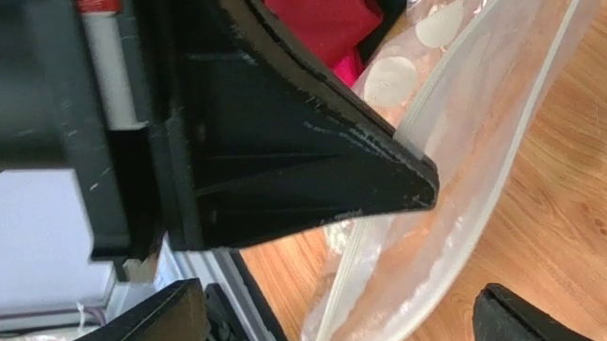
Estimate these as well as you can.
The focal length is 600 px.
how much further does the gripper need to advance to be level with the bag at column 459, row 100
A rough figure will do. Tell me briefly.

Estimated 7 centimetres.

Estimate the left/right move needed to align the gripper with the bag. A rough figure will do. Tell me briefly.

Looks like 4 centimetres right.

